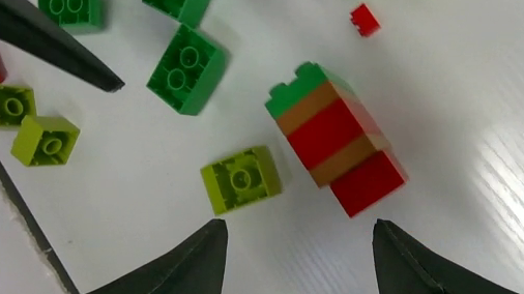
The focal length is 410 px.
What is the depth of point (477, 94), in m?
0.219
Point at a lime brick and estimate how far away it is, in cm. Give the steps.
Position in the image: (3, 105)
Endpoints: (4, 86), (7, 126)
Apparent size = √((7 − 4)² + (126 − 86)²) = 40 px
Actual size ≈ 3.0 cm
Depth = focal length × actual size ÷ apparent size = 410 × 3.0 ÷ 40 = 30.8 cm
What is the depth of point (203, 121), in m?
0.271
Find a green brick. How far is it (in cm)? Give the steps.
Position in the image: (238, 180)
Endpoints: (207, 191), (275, 167)
Apparent size = √((275 − 207)² + (191 − 167)²) = 72 px
Actual size ≈ 4.4 cm
Depth = focal length × actual size ÷ apparent size = 410 × 4.4 ÷ 72 = 25.1 cm
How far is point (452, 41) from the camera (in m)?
0.221
